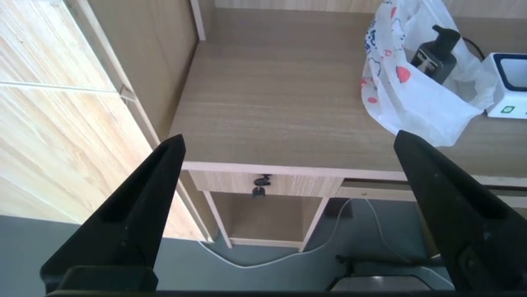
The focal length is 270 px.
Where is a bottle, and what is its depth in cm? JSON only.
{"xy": [434, 61], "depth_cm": 45.1}
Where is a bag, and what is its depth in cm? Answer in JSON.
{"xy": [420, 106], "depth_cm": 42.7}
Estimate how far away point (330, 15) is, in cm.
68.9
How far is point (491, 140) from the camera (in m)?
0.478
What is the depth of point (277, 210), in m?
1.029
